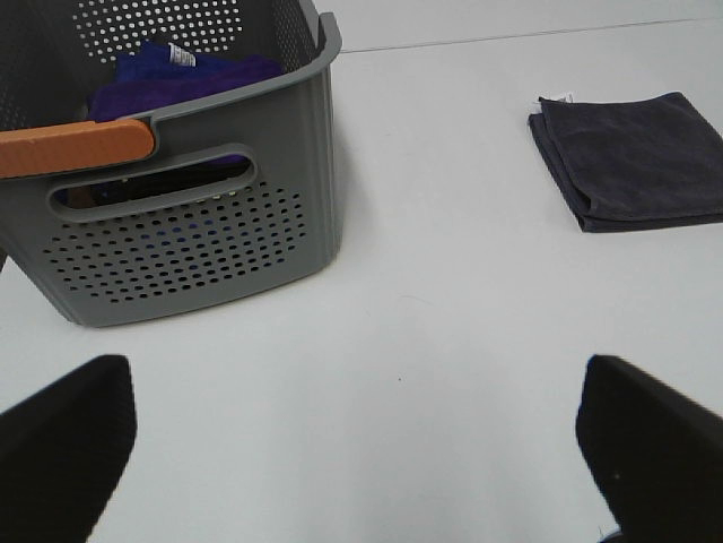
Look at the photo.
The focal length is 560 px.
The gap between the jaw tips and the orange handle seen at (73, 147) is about 0.24 m.
